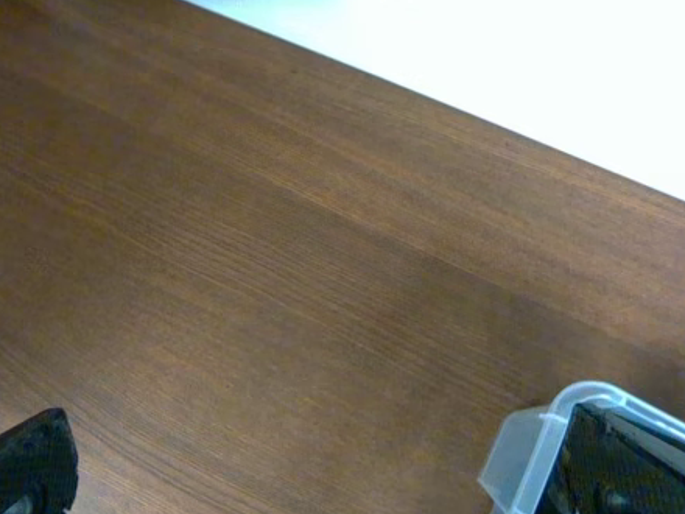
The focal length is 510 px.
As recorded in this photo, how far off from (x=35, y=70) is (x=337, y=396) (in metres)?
0.44

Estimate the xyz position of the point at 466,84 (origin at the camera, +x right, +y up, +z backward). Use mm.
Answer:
(112, 157, -464)

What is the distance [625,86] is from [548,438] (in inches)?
10.67

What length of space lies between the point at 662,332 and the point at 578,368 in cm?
8.3

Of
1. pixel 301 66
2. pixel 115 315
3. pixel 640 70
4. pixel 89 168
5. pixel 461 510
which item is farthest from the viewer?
pixel 301 66

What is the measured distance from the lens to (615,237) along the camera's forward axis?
46.7cm

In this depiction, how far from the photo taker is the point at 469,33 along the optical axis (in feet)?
1.33

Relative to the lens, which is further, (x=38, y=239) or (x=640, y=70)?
(x=38, y=239)

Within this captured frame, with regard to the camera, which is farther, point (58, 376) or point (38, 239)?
point (38, 239)

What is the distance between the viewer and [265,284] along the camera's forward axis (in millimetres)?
447

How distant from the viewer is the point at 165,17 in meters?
0.52

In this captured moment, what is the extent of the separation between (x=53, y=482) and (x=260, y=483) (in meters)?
0.35

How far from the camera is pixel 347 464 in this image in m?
0.41

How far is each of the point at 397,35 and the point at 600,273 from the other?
27.7 centimetres

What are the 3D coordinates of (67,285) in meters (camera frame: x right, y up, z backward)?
(-0.246, -0.026, -0.442)

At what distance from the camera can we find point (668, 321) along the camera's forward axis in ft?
1.47

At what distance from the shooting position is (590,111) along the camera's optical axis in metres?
0.43

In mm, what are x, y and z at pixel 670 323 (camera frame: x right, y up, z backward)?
(285, -58, -448)

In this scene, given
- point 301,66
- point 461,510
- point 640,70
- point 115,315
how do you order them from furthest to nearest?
point 301,66 → point 115,315 → point 461,510 → point 640,70

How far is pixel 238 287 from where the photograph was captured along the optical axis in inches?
17.57

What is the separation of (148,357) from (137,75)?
28.0 cm

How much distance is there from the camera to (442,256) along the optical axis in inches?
18.05

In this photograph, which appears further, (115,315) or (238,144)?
(238,144)
